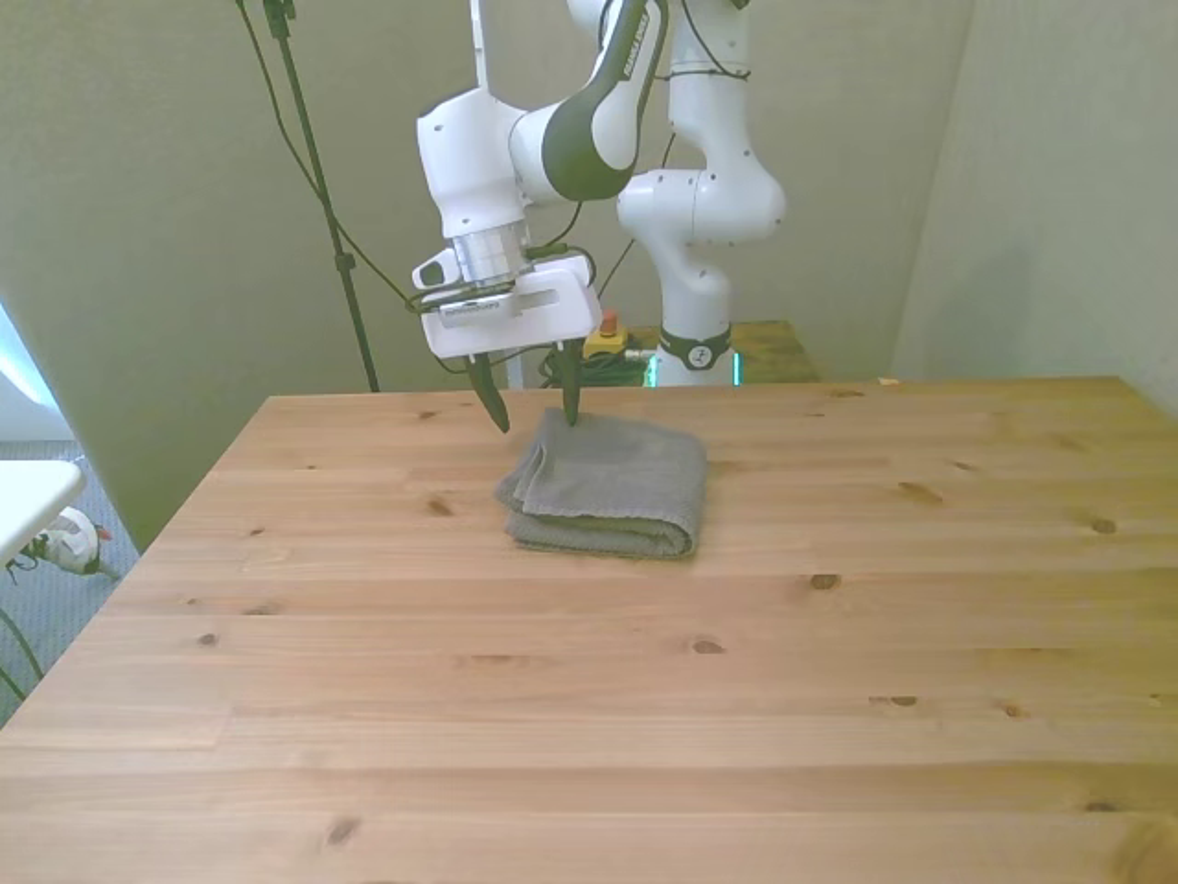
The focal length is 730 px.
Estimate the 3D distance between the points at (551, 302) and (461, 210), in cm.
12.4
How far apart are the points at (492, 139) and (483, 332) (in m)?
0.194
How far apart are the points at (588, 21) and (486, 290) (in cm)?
32.5
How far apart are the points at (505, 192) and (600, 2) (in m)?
0.230
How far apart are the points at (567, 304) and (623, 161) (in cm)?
14.6
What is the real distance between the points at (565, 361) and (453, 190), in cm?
20.3
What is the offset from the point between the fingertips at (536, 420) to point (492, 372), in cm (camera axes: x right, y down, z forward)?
-5.0, -5.4, -0.3
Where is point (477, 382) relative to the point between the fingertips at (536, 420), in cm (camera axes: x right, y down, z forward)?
-6.6, -4.3, -0.9
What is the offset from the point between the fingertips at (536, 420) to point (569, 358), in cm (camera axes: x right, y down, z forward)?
3.9, -6.6, -4.6
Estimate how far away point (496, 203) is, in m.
0.712
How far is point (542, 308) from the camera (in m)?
0.748
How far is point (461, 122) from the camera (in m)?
0.679
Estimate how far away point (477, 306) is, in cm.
77.5
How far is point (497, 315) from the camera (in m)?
0.769
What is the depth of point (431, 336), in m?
0.806
